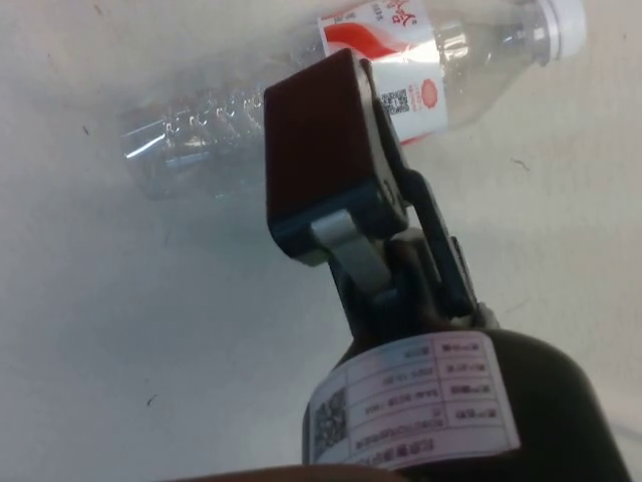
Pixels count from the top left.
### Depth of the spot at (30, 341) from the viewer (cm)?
44.3 centimeters.

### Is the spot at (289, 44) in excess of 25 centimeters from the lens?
Yes.

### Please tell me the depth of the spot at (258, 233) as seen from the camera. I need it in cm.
39.8 centimeters.

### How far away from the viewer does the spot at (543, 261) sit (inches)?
17.2 inches.

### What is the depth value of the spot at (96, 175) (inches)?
14.1 inches.

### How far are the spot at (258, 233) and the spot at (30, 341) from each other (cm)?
19.1 centimeters.

